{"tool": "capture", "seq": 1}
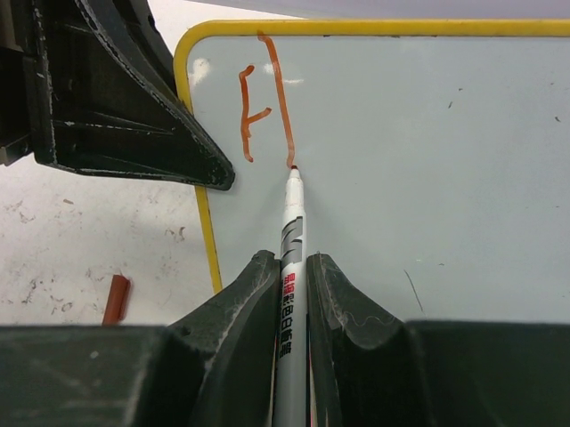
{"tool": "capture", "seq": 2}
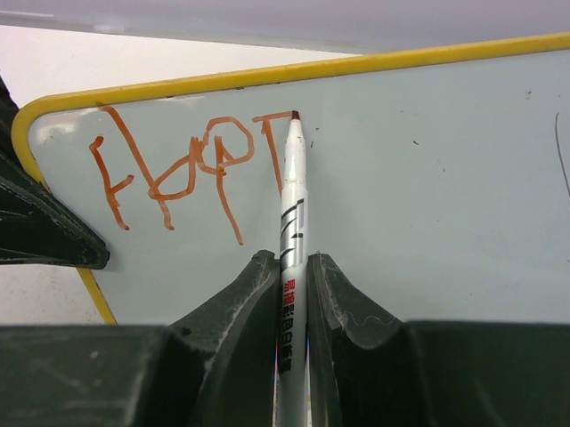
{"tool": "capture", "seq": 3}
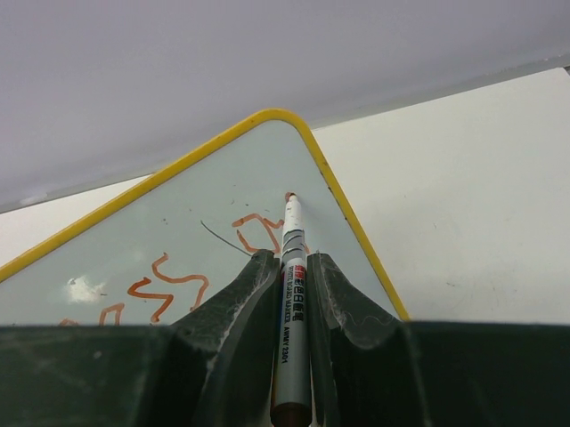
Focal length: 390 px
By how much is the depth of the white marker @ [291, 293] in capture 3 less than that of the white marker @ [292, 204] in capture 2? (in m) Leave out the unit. 0.02
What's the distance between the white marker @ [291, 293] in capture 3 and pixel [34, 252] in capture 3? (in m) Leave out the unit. 0.14
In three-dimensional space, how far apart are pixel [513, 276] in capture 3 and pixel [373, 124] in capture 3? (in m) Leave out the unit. 0.24
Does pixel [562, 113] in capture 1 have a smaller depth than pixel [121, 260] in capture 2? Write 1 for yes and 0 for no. 1
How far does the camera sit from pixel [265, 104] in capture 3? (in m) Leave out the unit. 0.51
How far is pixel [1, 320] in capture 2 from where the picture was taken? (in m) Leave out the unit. 0.33
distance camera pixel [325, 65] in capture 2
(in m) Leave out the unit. 0.14
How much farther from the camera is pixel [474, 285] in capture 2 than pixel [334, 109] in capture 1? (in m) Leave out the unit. 0.04
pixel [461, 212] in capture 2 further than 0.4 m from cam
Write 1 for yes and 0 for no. 0
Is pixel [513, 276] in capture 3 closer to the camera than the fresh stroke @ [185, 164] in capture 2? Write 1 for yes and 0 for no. 0
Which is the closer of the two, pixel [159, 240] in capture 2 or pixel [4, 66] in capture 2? pixel [159, 240] in capture 2
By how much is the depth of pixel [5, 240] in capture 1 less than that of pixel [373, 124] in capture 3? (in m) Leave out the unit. 0.09
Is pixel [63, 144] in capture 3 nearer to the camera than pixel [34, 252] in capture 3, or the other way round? pixel [34, 252] in capture 3
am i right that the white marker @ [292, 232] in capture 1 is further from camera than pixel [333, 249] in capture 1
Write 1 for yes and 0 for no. 0
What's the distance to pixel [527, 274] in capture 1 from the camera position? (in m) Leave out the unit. 0.20
